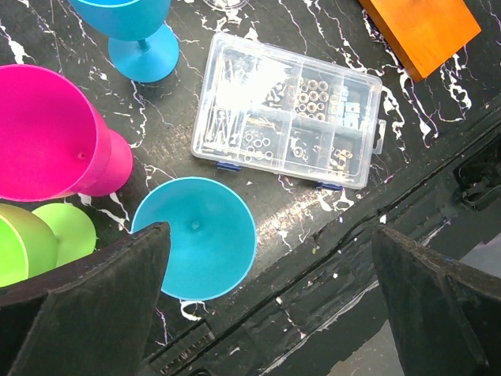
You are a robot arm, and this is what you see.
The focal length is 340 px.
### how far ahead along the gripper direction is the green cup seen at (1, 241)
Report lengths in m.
0.041 meters

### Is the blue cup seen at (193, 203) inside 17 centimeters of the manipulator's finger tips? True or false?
true

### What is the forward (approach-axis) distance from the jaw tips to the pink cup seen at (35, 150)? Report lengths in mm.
117 millimeters

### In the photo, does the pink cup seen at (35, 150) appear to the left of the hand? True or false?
true

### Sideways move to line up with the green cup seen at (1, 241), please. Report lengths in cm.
left: 18.8 centimeters

